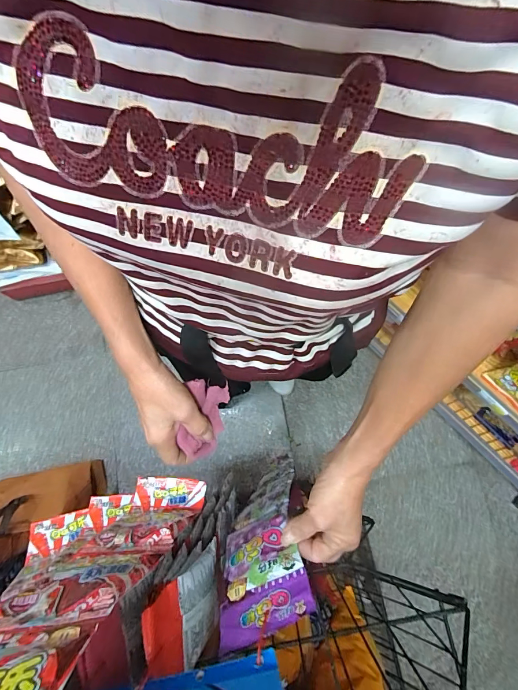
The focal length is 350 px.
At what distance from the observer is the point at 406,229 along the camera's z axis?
16.4 cm

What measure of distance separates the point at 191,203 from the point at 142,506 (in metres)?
0.400

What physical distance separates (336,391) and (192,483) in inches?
33.57

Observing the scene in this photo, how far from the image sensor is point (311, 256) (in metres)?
0.182

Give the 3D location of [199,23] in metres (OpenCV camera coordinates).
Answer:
(-0.022, -0.121, 0.130)

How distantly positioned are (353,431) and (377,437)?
2.9 centimetres

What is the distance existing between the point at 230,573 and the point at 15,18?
445 millimetres

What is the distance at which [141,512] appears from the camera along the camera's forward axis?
0.438m

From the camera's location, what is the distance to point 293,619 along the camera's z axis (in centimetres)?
30.2

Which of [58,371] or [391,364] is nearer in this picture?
[391,364]

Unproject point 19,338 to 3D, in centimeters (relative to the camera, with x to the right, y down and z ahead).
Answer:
(-88.9, -2.3, 128.5)

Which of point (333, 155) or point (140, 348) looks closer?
point (333, 155)

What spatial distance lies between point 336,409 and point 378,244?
110.1 centimetres

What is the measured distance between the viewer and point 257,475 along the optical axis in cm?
117.0

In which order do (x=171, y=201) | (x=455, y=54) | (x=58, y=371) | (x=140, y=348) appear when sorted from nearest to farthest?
(x=455, y=54) < (x=171, y=201) < (x=140, y=348) < (x=58, y=371)

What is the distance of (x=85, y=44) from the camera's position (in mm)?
146

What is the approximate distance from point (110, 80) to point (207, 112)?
45 mm

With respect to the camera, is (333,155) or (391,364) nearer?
(333,155)

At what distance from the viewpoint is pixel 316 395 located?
1231mm

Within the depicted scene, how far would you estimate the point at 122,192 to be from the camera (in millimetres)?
184

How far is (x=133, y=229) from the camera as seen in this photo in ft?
0.642

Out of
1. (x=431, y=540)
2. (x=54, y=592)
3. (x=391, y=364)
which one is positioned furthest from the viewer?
(x=431, y=540)

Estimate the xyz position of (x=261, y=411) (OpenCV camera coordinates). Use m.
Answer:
(0.009, 0.238, 1.229)
